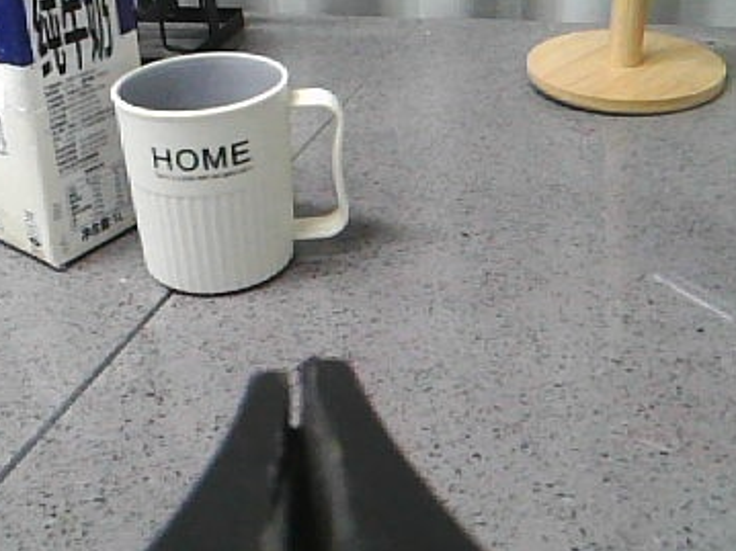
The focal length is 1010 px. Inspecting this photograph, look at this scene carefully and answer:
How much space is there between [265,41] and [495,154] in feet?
0.93

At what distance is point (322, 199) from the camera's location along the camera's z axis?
56.1cm

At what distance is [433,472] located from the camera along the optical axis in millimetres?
377

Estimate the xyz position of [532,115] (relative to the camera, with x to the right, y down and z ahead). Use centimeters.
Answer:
(10.5, -10.2, 64.7)

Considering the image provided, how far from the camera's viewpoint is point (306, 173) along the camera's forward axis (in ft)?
1.95

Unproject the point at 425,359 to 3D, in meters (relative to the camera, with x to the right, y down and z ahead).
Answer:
(0.024, 0.035, 0.433)

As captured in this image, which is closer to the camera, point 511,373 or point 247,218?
point 511,373

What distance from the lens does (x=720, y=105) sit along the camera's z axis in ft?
2.12

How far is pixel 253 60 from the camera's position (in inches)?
18.99

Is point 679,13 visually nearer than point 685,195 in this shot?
No

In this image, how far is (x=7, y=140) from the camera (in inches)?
18.62

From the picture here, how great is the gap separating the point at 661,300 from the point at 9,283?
31.2 centimetres

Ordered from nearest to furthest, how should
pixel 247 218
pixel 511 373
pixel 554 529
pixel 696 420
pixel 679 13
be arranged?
pixel 554 529 < pixel 696 420 < pixel 511 373 < pixel 247 218 < pixel 679 13

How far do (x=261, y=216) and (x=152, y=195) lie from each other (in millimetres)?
51

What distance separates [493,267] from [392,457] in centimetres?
40.4

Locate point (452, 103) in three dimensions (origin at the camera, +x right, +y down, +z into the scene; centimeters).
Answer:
(5.6, -11.5, 67.1)

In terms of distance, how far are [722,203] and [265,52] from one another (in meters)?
0.38

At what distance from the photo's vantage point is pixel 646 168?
575 millimetres

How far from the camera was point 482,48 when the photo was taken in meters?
0.76

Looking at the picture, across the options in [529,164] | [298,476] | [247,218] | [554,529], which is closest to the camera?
[298,476]

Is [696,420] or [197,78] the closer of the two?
[696,420]

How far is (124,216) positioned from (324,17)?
388 mm

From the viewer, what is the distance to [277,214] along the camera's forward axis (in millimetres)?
477
